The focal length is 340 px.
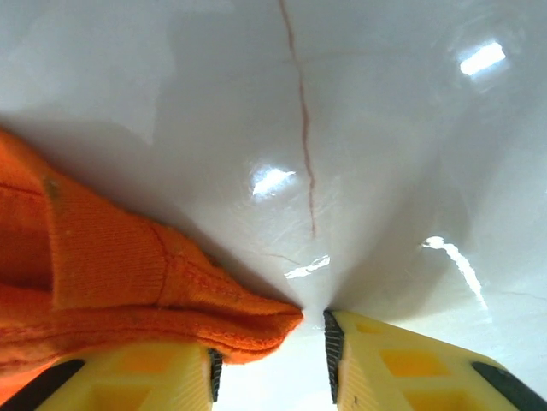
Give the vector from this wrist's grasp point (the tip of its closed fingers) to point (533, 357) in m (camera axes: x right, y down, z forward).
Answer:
(0.077, 0.012, 0.006)

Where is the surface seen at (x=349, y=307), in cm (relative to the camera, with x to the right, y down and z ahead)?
(2.0, 2.6, 8.5)

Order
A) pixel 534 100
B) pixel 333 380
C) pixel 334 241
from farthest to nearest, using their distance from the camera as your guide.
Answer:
pixel 333 380, pixel 334 241, pixel 534 100

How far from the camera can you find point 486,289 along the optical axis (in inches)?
3.12

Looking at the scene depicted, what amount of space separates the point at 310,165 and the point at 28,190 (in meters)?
0.06

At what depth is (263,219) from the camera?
0.224ft

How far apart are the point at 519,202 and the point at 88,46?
7.6cm

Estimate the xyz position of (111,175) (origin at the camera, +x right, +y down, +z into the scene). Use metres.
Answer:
(-0.030, -0.006, 0.063)

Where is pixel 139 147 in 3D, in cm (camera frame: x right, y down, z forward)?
(-2.3, -1.0, 5.7)

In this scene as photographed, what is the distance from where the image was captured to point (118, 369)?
0.200 ft

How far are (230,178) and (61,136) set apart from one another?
0.098 ft

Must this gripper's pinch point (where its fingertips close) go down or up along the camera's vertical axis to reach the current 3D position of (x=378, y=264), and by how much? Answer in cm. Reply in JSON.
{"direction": "up", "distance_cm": 2.0}

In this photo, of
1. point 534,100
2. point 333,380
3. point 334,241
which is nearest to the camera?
point 534,100

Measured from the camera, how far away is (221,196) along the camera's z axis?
65mm

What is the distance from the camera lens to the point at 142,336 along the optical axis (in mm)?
72

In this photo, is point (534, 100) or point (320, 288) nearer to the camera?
point (534, 100)

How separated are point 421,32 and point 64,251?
0.07 meters

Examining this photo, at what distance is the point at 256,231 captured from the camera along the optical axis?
71 millimetres

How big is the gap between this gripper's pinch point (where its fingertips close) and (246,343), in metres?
0.01

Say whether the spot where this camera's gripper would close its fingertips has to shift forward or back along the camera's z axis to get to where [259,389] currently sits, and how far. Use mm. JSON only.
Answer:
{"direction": "forward", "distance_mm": 32}

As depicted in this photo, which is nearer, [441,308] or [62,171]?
[62,171]

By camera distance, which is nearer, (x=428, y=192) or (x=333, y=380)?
(x=428, y=192)

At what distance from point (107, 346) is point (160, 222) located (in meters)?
0.03

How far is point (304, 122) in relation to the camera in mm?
53

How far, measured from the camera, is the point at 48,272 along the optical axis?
0.07 m

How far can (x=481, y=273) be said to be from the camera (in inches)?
2.98
